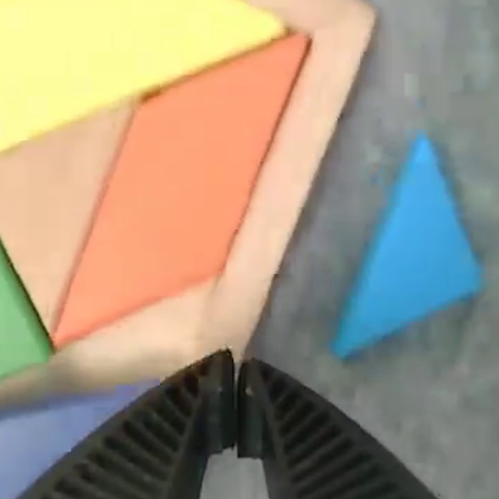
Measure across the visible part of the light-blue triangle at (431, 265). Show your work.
Real size ≈ 2.4 cm
Edge pixels: (373, 242), (480, 285)
Size in the image = √((480 - 373)² + (285 - 242)²) = 115 px
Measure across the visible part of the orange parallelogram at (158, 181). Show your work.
Real size ≈ 2.6 cm
Edge pixels: (113, 164), (243, 214)
Size in the image = √((243 - 113)² + (214 - 164)²) = 139 px
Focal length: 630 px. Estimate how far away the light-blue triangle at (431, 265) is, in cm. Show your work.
Distance = focal length · real size / size in the image = 630 · 2.4 / 115 = 13.1 cm
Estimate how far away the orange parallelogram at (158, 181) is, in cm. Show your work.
Distance = focal length · real size / size in the image = 630 · 2.6 / 139 = 11.8 cm
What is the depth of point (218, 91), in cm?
11.8
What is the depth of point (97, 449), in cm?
9.5
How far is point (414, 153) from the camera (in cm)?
12.6
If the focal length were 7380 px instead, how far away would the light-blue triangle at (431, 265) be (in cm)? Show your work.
Distance = focal length · real size / size in the image = 7380 · 2.4 / 115 = 154.0 cm
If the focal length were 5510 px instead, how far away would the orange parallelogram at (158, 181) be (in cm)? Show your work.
Distance = focal length · real size / size in the image = 5510 · 2.6 / 139 = 103.1 cm
